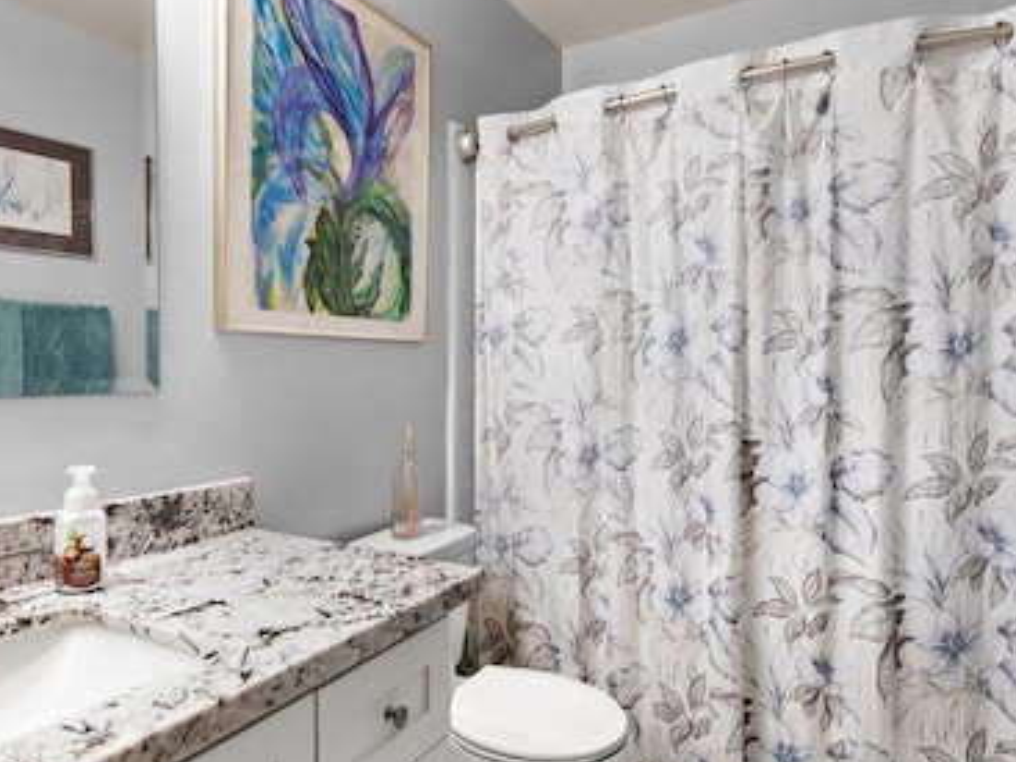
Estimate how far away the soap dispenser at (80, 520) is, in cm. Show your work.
Opposite edges: (81, 465), (80, 592)
Actual size ≈ 18.3 cm
Apparent size = sqrt((81 - 80)^2 + (592 - 465)^2) = 127 px
Focal length ≈ 740 px
Depth = focal length * actual size / apparent size = 740 * 18.3 / 127 = 106.6 cm
